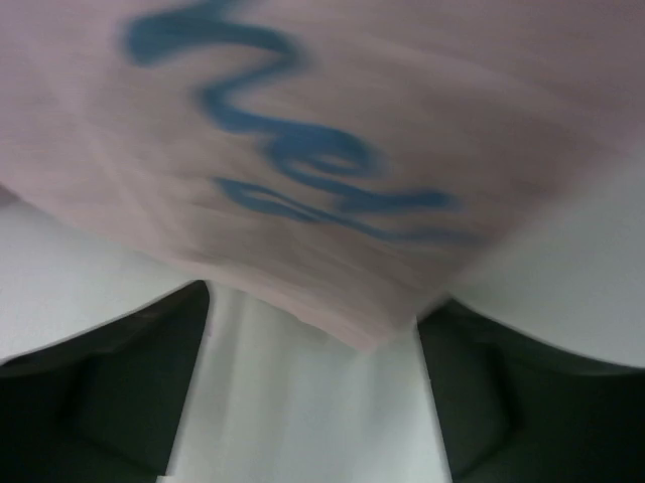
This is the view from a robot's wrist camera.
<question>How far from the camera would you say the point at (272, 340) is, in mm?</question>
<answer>227 millimeters.</answer>
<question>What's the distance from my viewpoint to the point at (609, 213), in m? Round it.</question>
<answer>0.24 meters.</answer>
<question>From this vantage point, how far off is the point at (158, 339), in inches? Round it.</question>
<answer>4 inches.</answer>
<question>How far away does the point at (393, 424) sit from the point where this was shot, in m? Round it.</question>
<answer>0.23 meters.</answer>
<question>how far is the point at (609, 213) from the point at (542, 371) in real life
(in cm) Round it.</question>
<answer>23 centimeters.</answer>
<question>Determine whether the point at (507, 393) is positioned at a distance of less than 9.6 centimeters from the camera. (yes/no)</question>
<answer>Yes.</answer>
